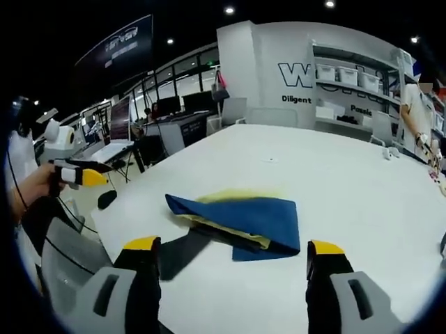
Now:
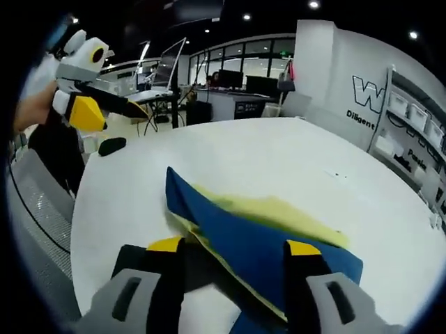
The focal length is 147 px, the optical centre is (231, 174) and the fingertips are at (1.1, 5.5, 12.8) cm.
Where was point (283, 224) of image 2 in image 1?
[238, 197]
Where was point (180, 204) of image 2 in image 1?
[182, 209]
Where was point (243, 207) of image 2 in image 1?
[214, 198]
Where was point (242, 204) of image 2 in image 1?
[212, 197]
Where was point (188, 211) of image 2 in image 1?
[188, 210]
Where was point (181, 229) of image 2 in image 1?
[185, 221]
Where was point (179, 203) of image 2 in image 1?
[181, 209]
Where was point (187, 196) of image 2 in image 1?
[184, 203]
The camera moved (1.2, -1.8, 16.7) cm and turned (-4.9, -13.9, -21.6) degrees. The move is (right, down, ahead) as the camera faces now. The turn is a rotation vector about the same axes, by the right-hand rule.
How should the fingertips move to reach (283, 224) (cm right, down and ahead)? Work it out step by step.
In image 1: (238, 197)
Lens distortion: too large to triangulate
Depth by eye ~ 15.1 cm
Right of the camera ~ 5.8 cm
Down from the camera ~ 5.6 cm
Offset = (right, down, depth) - fingertips = (5.8, 5.6, 15.1) - (1.1, 5.5, 12.8) = (4.7, 0.1, 2.3) cm
Between the fingers? no
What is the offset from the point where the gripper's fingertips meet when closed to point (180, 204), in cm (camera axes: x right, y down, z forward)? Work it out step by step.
In image 1: (182, 209)
Lens distortion: too large to triangulate
Depth by eye ~ 16.0 cm
Right of the camera ~ -5.8 cm
Down from the camera ~ 3.5 cm
Offset = (right, down, depth) - fingertips = (-5.8, 3.5, 16.0) - (1.1, 5.5, 12.8) = (-6.9, -2.0, 3.2) cm
Between the fingers? no
